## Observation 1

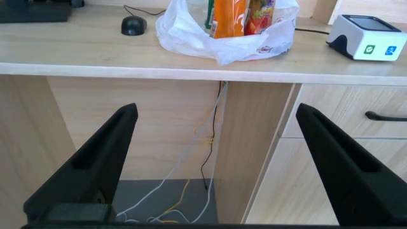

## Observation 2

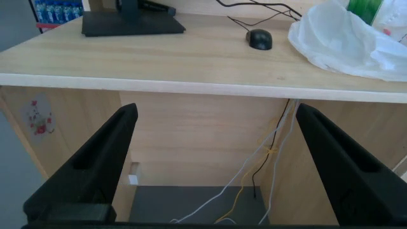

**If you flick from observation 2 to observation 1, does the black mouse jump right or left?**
left

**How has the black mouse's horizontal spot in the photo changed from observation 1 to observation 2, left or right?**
right

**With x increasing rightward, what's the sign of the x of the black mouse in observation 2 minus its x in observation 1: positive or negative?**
positive

